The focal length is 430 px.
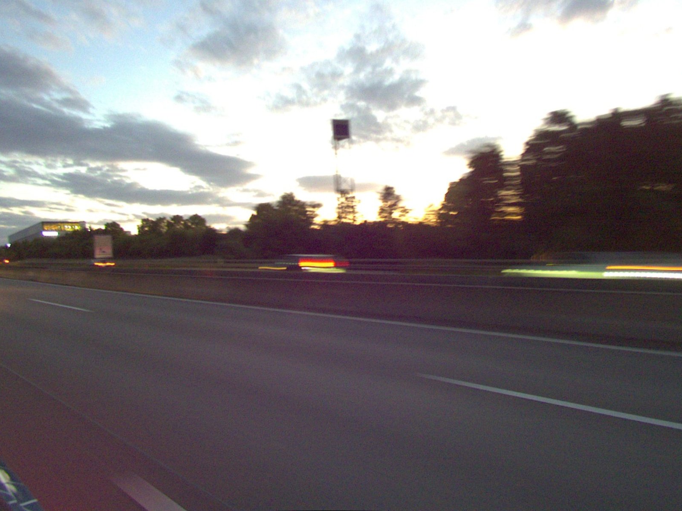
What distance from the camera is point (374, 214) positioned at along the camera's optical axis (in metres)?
75.1

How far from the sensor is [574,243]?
30.0 metres

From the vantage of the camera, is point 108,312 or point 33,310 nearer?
point 108,312

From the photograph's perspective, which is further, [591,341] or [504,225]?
[504,225]

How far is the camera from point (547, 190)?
102 feet

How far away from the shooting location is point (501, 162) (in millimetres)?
34119

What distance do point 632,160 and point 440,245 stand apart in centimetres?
1529

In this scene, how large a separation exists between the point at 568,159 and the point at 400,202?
1745 inches

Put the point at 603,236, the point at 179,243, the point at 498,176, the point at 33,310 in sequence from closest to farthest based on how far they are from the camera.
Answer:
the point at 33,310, the point at 603,236, the point at 498,176, the point at 179,243

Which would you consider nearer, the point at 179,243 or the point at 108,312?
the point at 108,312

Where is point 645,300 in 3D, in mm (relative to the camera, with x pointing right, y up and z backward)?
(5157, -751, -7343)

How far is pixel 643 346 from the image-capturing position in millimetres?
7134

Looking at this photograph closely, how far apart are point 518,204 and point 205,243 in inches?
2038

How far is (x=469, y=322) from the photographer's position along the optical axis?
361 inches

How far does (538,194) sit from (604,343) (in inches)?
1088

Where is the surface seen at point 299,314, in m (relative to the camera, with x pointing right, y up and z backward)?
(-1.15, -1.55, -11.58)

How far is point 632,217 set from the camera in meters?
29.3

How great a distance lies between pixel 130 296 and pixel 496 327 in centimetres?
1593

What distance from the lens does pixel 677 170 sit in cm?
2749

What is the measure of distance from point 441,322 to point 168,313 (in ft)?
25.2

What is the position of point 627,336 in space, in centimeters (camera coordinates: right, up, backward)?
(487, -134, -735)

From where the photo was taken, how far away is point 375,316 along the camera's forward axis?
35.2 feet

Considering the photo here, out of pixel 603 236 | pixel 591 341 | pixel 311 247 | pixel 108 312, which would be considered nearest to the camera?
pixel 591 341
